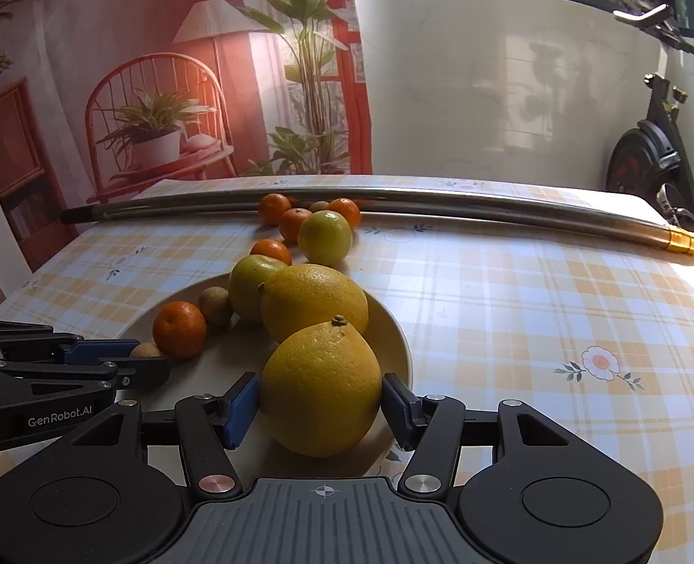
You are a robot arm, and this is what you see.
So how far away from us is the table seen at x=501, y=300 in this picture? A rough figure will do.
The z-distance from the camera to the table seen at x=501, y=300 is 246 millimeters.

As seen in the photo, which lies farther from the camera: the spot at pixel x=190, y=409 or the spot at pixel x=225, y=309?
Looking at the spot at pixel x=190, y=409 and the spot at pixel x=225, y=309, the one further back is the spot at pixel x=225, y=309.

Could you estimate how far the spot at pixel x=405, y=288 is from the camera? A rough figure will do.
In camera coordinates, the spot at pixel x=405, y=288 has a depth of 269 millimeters.

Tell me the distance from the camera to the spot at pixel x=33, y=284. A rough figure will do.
The depth of the spot at pixel x=33, y=284 is 342 millimeters.

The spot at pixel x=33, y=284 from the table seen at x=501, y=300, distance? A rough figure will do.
Between the spot at pixel x=33, y=284 and the table seen at x=501, y=300, the distance is 561 millimeters.

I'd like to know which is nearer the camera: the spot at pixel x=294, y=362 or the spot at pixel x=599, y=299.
In this photo, of the spot at pixel x=294, y=362 and the spot at pixel x=599, y=299, the one closer to the camera is the spot at pixel x=294, y=362.

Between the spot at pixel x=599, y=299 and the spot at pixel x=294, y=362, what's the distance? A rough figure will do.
Straight-line distance, the spot at pixel x=599, y=299 to the spot at pixel x=294, y=362: 254 millimeters.

